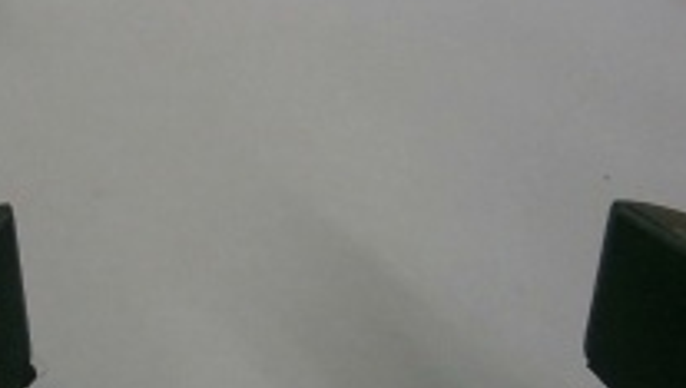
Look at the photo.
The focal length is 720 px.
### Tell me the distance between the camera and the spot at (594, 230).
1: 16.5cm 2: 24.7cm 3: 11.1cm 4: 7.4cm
1

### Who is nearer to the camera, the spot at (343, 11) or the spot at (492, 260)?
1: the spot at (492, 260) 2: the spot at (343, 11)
1

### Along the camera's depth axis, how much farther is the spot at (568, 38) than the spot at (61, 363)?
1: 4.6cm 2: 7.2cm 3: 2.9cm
3

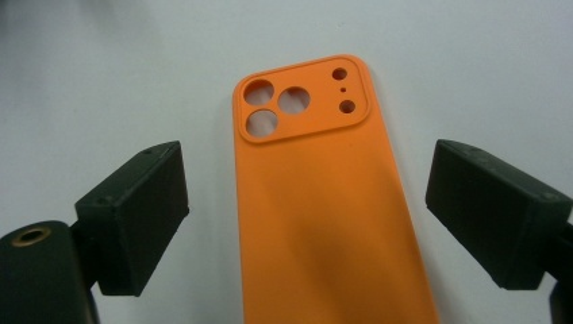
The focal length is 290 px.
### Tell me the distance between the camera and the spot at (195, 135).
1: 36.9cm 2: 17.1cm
2

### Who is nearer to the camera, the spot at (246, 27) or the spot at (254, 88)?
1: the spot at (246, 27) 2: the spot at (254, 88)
2

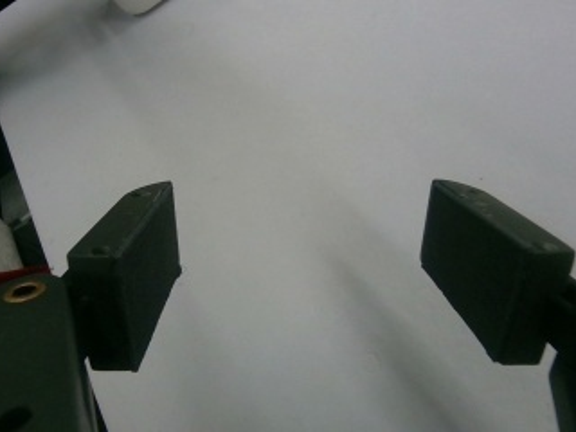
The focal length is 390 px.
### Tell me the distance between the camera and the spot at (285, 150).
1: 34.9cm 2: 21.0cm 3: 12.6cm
2

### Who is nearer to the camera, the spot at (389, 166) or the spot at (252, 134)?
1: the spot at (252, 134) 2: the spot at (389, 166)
2

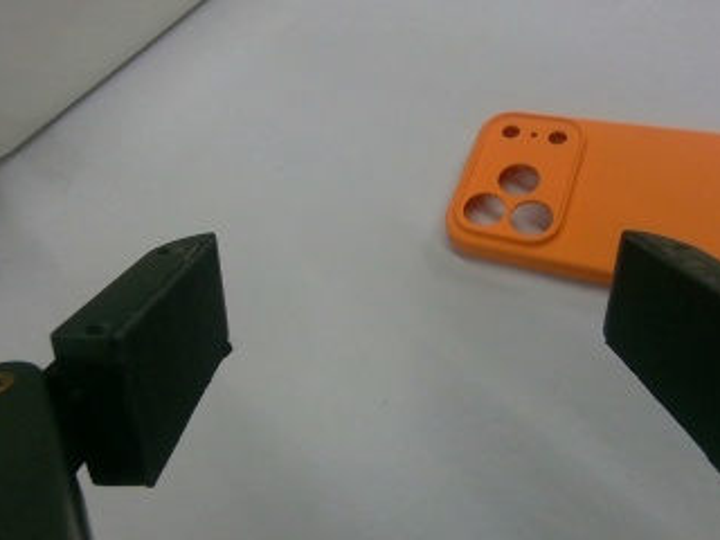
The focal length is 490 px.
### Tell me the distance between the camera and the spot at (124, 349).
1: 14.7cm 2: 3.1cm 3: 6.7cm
3

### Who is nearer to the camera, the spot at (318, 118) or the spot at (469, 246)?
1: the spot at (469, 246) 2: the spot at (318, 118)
1

